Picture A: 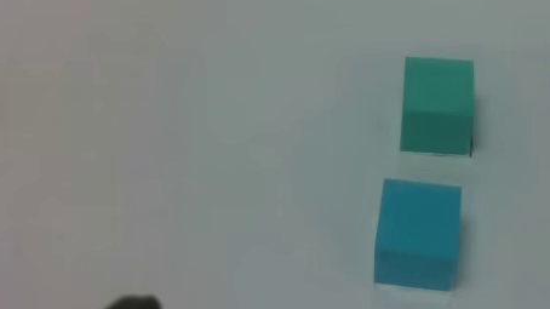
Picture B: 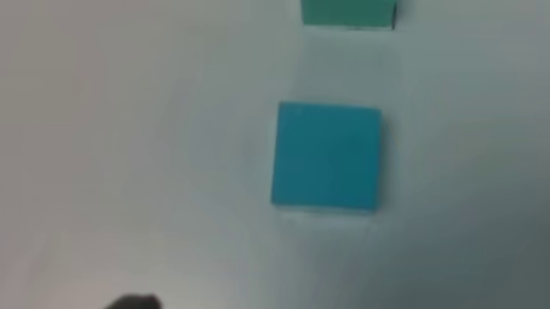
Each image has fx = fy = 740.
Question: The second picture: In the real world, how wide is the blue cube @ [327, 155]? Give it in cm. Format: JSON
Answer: {"estimate_cm": 4.0}

